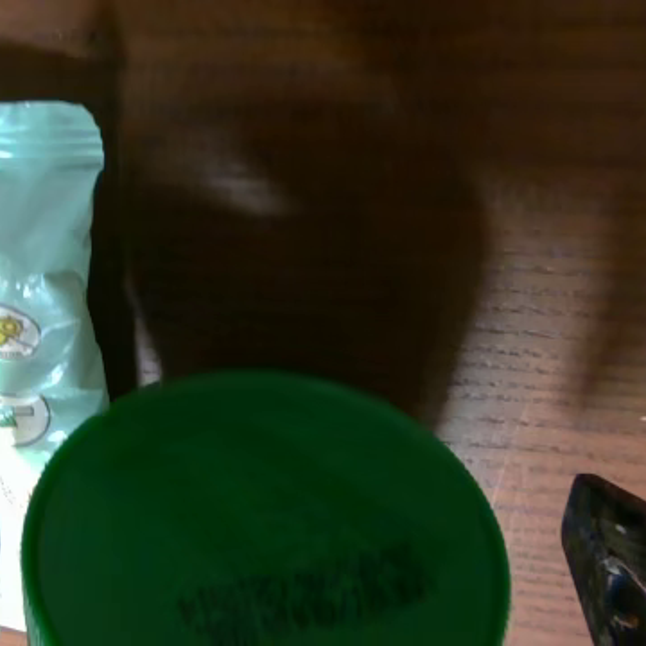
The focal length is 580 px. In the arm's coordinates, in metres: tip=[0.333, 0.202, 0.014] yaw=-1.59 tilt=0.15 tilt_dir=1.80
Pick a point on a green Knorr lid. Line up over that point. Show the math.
Green Knorr lid: pixel (257, 514)
Where the gripper would land: (289, 433)
Offset right in the image ≈ 0.000 m
Offset up in the image ≈ 0.014 m (measured parallel to the ground, though from here the point appears below the landing spot)
Image right, in the arm's axes = (cos(yaw), sin(yaw)) = (cos(-1.59), sin(-1.59)) = (-0.019, -1.000)
Image up, in the arm's axes = (-sin(yaw), cos(yaw)) = (1.000, -0.019)
Move = offset right × image right + offset up × image up = 0.000 × (-0.019, -1.000) + 0.014 × (1.000, -0.019) = (0.014, 0.000) m
Target = tip + move = (0.333, 0.202) + (0.014, 0.000) = (0.347, 0.202) m
Length of the move = √(0.014² + 0.000²) = 0.014 m
Lined up before moving (within 0.02 m)? 0.014 < 0.02, so yes
